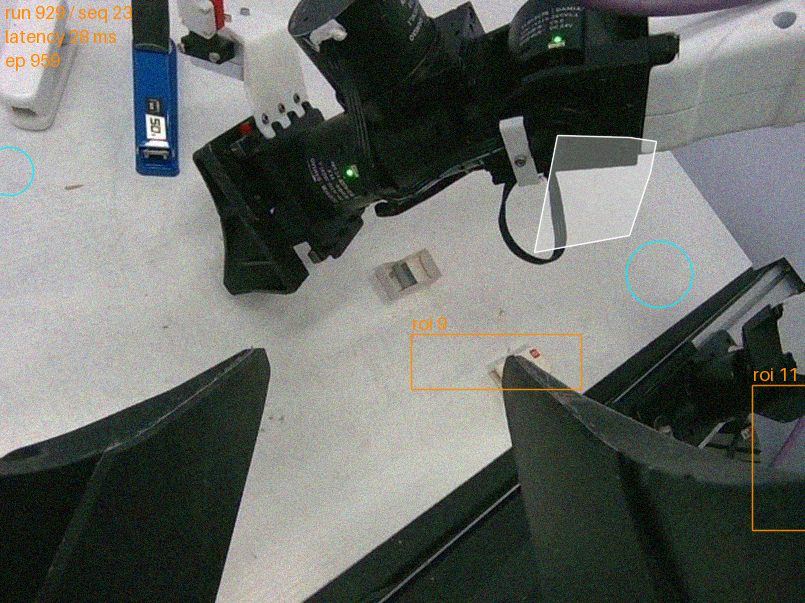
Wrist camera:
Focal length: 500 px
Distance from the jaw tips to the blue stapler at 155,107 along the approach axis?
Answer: 0.275 meters
